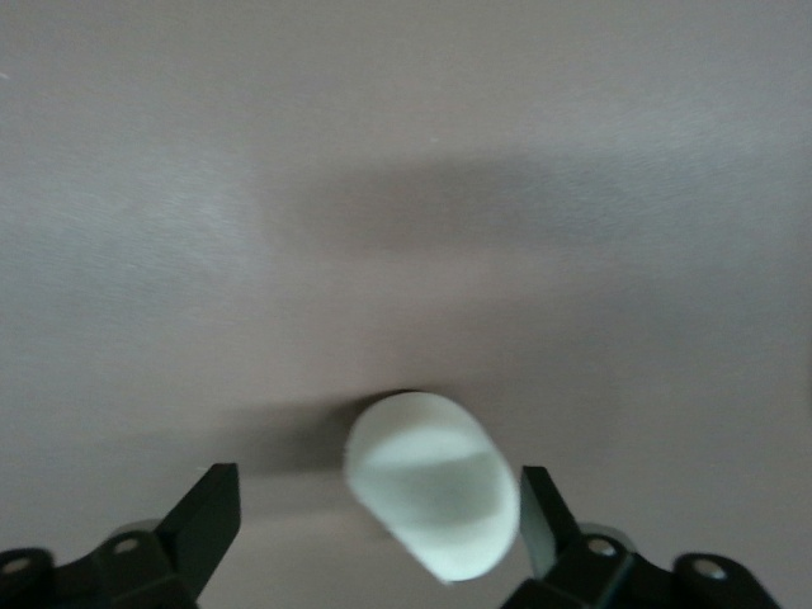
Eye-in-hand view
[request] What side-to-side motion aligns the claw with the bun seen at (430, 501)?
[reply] Right by 17 mm.
